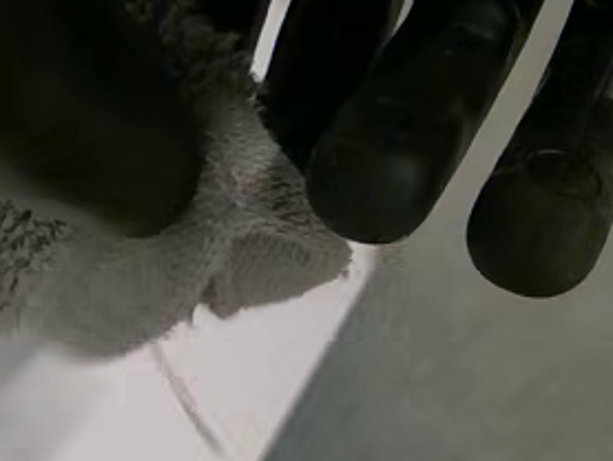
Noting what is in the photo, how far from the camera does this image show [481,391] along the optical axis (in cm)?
69.2

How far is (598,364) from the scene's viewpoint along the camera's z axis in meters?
0.65

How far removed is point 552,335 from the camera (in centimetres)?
65.6

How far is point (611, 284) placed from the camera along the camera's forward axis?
62.8 centimetres

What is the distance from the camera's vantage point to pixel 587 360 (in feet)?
2.15

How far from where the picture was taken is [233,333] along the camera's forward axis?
0.39m

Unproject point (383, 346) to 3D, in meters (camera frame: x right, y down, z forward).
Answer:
(0.062, 0.094, 0.703)

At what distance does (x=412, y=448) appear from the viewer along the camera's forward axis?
0.73 meters

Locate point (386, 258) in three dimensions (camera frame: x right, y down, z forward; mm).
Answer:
(60, 22, 671)

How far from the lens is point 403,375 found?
27.86 inches

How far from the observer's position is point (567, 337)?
25.73 inches
